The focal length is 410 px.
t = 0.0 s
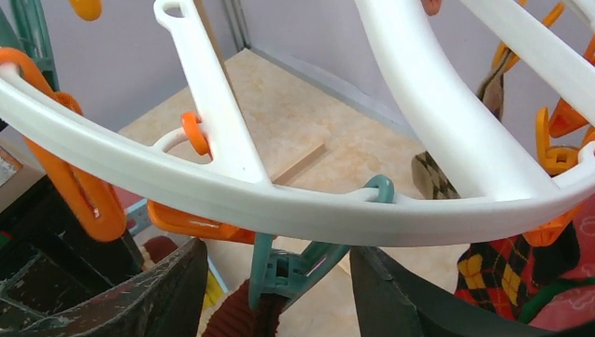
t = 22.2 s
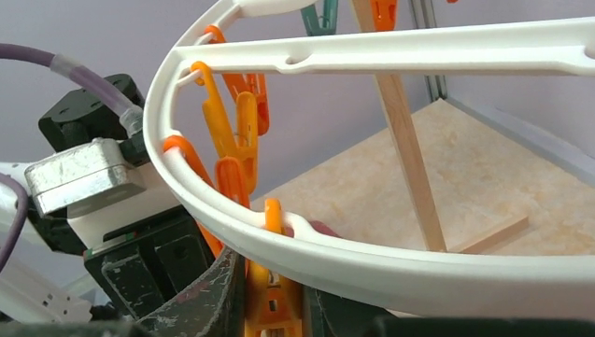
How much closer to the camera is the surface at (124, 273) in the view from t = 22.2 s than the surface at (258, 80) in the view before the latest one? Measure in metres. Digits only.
0.679
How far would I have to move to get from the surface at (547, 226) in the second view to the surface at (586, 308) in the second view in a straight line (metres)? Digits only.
0.558
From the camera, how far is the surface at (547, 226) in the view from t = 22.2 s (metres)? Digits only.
0.561
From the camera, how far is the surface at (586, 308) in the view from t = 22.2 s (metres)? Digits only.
0.085
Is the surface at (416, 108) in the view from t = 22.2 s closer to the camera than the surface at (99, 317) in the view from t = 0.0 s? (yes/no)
no
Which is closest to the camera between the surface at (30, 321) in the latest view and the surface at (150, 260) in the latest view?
surface at (150, 260) in the latest view
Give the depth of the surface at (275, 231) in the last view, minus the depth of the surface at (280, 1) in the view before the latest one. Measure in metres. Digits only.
-0.706
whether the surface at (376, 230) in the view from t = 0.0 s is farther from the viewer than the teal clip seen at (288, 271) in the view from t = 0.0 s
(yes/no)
no
